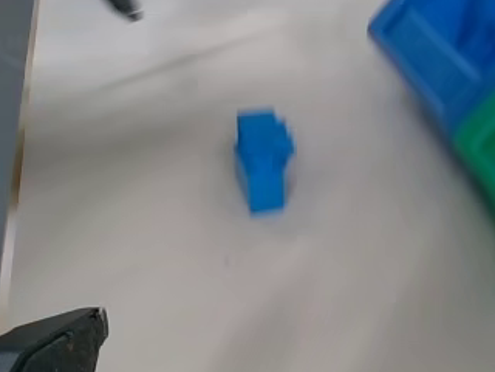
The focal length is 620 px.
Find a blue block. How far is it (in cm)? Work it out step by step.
Pixel: (263, 149)
Endpoints: (235, 161), (286, 161)
Size in the image = 286 - 235 = 51 px
Physical size ~ 2.3 cm
Depth = focal length * physical size / size in the image = 620 * 2.3 / 51 = 28.0 cm
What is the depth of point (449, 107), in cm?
26.3
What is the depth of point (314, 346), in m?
0.214
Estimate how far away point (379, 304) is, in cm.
22.8
